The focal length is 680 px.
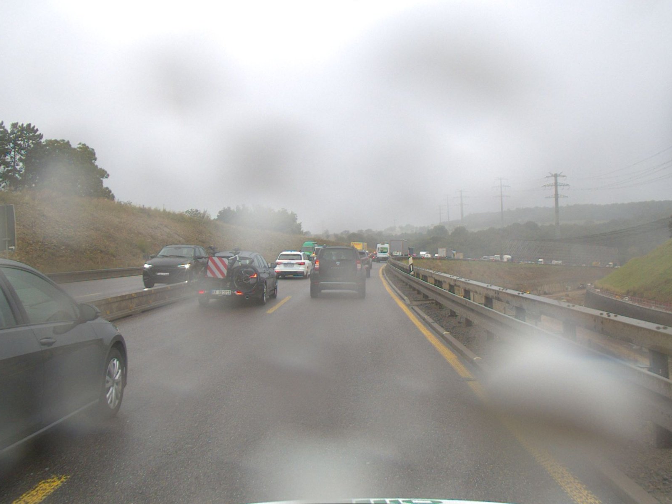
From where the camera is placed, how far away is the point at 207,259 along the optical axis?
16.9 meters

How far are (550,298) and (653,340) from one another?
2.70m

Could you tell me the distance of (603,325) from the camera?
5.84 metres

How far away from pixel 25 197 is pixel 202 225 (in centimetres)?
4556

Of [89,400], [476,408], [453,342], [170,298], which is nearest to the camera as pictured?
[89,400]

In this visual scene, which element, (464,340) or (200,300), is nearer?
(464,340)

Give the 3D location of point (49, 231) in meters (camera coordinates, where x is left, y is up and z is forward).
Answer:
(21.27, 1.43, 50.87)

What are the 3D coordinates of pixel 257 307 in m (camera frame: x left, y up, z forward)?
(1.97, -1.34, 17.13)

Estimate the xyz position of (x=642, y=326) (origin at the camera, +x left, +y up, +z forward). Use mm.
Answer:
(-2368, -548, 5184)

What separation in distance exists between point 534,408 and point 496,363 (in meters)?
2.29

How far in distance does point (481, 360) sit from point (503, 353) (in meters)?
0.79

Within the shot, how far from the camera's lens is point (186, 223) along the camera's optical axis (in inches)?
662

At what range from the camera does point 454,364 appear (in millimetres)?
9081

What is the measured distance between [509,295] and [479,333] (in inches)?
113

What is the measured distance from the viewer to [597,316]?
6085 mm

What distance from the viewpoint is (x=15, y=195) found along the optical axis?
5569 cm

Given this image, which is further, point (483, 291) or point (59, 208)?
point (59, 208)

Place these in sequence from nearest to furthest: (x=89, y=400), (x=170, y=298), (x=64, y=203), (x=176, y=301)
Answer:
1. (x=89, y=400)
2. (x=176, y=301)
3. (x=170, y=298)
4. (x=64, y=203)

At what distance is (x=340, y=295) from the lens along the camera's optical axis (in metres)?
21.2

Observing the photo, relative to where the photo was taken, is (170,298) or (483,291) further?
(170,298)

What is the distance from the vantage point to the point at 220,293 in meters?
16.9

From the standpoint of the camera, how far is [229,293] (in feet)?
55.5

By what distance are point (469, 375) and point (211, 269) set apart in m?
9.85
